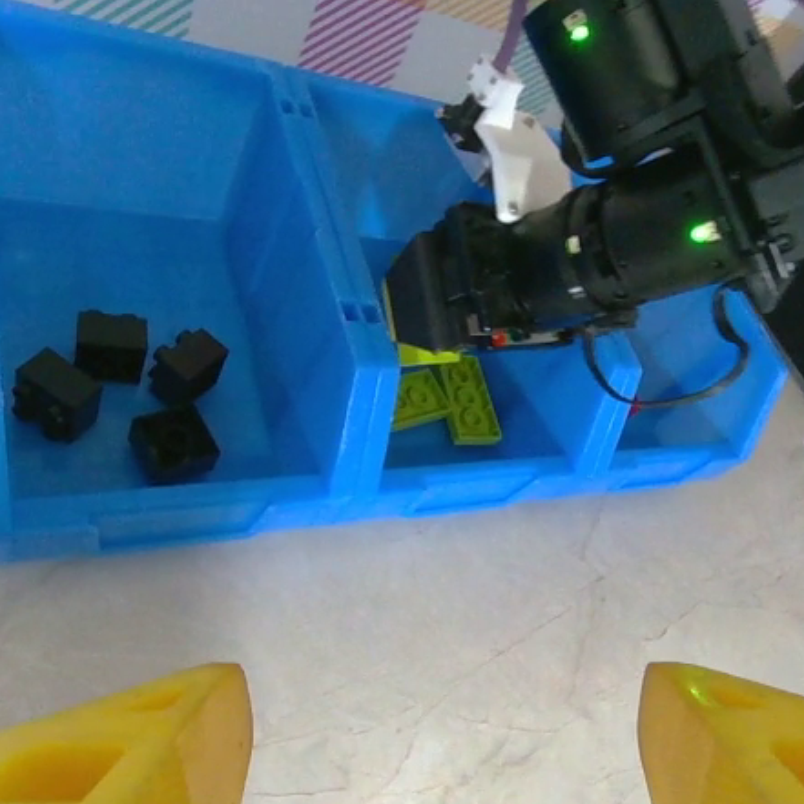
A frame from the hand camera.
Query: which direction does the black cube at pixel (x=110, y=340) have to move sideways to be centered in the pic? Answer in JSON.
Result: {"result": "right"}
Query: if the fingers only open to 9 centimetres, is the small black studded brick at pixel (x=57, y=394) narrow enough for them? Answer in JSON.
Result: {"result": true}
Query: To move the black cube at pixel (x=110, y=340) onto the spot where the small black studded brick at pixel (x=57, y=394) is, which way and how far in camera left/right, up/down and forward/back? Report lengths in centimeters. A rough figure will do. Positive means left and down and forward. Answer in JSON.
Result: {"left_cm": 1, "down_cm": 3, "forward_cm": -3}
